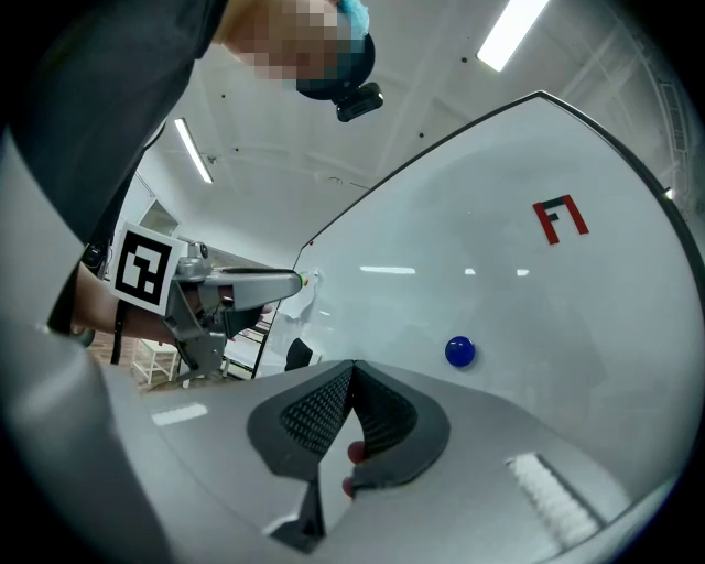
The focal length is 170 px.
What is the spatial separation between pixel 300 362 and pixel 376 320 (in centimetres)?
20.2

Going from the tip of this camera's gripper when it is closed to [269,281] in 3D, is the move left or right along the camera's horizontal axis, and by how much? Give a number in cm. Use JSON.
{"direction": "left", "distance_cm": 8.1}

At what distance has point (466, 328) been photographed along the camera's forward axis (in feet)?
0.485

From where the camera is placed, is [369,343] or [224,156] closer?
[369,343]

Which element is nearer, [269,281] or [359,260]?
[269,281]

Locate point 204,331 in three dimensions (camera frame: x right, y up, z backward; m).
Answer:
(-0.143, -0.050, -0.124)

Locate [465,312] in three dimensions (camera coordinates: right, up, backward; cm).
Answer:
(11.7, -3.6, -15.6)

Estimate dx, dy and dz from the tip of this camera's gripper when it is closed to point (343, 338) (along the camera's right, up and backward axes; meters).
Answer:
(-0.014, -0.060, -0.197)

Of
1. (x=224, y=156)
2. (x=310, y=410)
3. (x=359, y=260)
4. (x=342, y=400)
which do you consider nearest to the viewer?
(x=310, y=410)

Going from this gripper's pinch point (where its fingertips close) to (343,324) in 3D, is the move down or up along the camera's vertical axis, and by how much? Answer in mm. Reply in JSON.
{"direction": "down", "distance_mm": 38}

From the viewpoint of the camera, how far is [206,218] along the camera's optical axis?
9.943 ft

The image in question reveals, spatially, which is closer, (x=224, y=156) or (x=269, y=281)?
(x=269, y=281)

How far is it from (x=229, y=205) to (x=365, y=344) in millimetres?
4624

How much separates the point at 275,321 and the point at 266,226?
3263mm

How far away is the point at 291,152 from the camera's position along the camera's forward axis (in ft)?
7.252

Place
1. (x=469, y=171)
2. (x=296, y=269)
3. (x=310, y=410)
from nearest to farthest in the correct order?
(x=310, y=410) < (x=469, y=171) < (x=296, y=269)

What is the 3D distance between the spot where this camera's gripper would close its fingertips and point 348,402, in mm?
31

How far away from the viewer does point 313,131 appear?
72.86 inches

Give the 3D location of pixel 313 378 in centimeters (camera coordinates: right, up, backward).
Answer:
(-2.1, -5.1, -7.6)

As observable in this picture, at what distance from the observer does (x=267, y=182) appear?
272.2cm

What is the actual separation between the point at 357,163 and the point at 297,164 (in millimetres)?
1028

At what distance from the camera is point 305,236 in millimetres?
3443

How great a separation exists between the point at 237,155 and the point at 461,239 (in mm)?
3859

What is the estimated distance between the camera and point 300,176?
2.510 metres

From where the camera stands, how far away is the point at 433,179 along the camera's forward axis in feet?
0.927

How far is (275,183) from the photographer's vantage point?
2.727 meters

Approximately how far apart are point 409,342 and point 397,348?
0.020 meters
